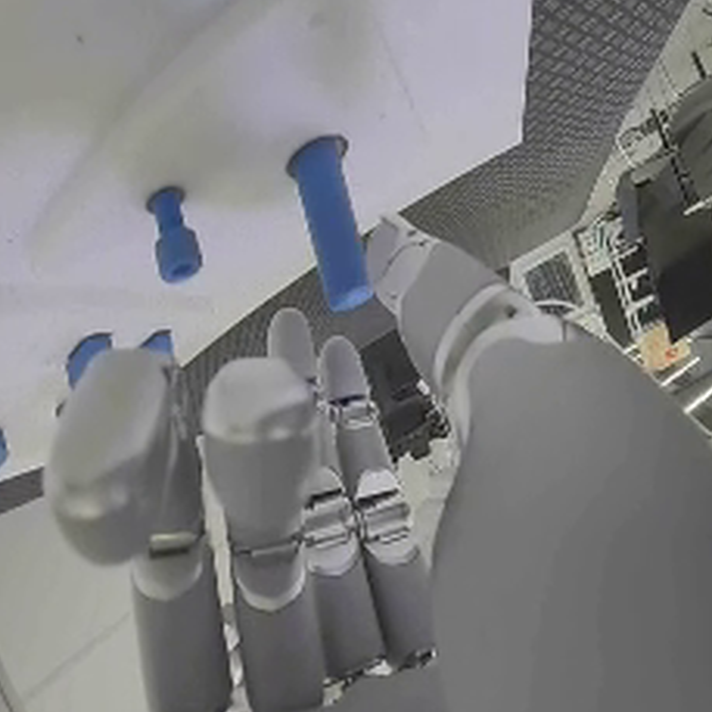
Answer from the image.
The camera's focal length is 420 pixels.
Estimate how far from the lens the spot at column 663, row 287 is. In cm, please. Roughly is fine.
218 cm
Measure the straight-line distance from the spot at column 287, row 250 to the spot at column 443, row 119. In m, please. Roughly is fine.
0.09 m
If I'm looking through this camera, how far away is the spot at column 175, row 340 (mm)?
233 mm
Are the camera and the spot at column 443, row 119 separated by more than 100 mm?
yep
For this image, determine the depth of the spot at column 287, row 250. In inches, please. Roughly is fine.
8 in
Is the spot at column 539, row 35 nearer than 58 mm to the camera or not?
nope
